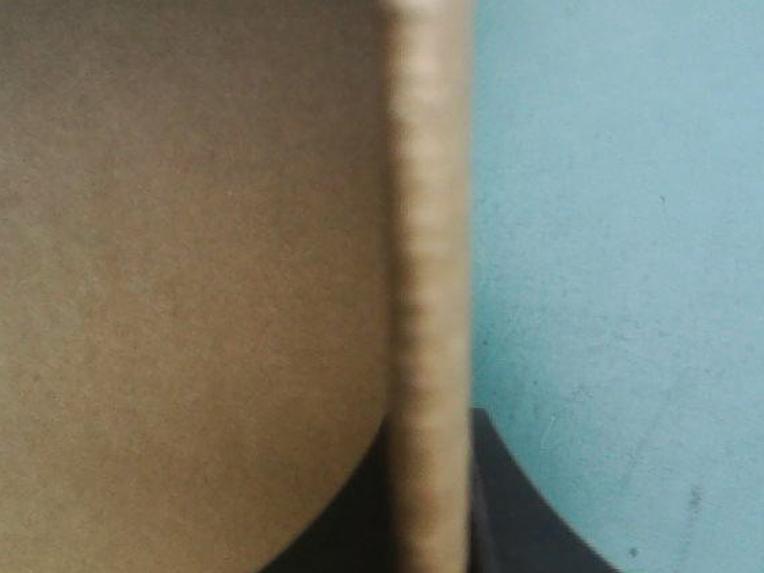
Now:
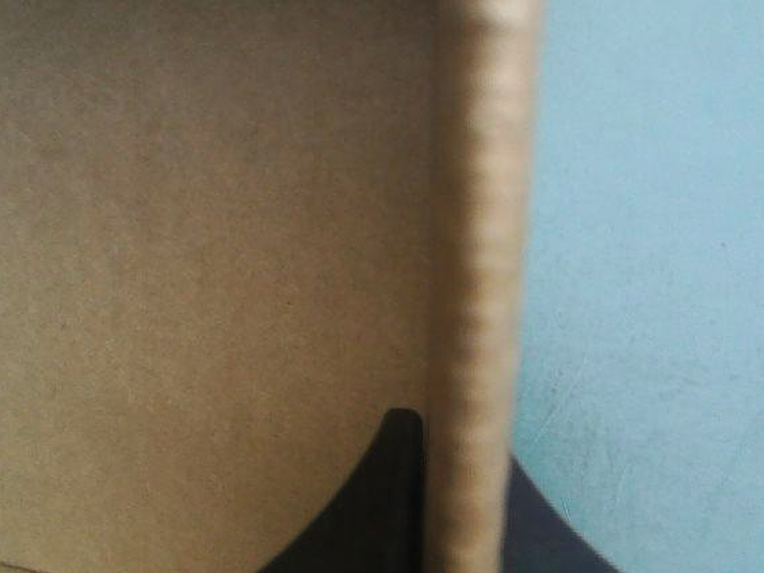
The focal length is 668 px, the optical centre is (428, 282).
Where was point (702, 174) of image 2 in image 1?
[647, 125]
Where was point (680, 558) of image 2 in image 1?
[598, 511]
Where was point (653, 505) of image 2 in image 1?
[574, 458]
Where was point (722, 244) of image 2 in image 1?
[662, 198]
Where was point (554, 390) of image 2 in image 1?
[484, 343]
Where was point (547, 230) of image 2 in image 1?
[487, 181]
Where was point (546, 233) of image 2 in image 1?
[485, 184]
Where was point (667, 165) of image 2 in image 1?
[612, 116]
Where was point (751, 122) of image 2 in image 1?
[701, 73]
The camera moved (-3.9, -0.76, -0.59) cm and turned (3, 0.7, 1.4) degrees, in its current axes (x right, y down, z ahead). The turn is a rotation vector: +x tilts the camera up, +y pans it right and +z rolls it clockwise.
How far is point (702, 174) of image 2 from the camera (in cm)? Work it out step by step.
Same point in image 1: (647, 125)
Lens distortion: small
Without the rotation = (647, 125) rotated by (-3, -0.7, -1.4) degrees = (632, 157)
Disparity in x = 632 − 702 = -70 px
Pixels from centre = 632 − 428 = 204 px
Depth = (focal length × move right − pixels from centre × move ahead) ÷ disparity = (668 × (-3.9) − 204 × (-0.59)) ÷ (-70) = (-2605.2 − (-120.36)) ÷ (-70) = -2484.84 ÷ (-70) = 35.5 cm
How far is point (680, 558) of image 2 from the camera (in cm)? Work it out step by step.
Same point in image 1: (598, 511)
Lens distortion: small
Without the rotation = (598, 511) rotated by (-3, -0.7, -1.4) degrees = (599, 546)
Disparity in x = 599 − 680 = -81 px
Pixels from centre = 599 − 428 = 171 px
Depth = (focal length × move right − pixels from centre × move ahead) ÷ disparity = (668 × (-3.9) − 171 × (-0.59)) ÷ (-81) = (-2605.2 − (-100.89)) ÷ (-81) = -2504.31 ÷ (-81) = 30.9 cm
